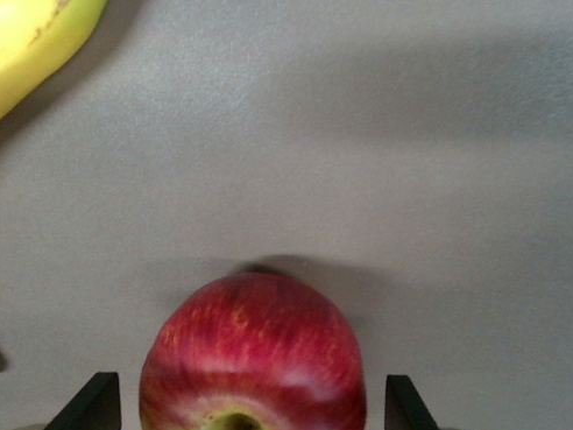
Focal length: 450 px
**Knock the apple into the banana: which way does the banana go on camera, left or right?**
left

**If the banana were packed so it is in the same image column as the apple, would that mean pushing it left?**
no

